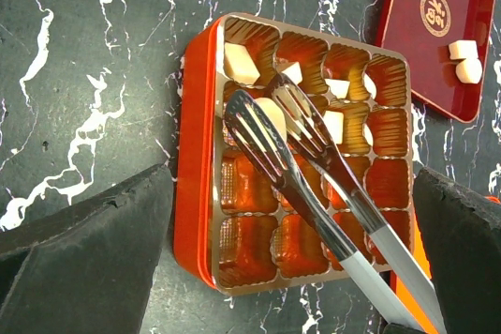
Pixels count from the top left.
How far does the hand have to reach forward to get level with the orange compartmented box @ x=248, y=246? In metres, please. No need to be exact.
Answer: about 0.04 metres
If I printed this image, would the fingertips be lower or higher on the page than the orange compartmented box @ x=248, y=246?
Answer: higher
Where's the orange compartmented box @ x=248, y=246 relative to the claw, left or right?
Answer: left
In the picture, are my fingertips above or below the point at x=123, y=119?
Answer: below
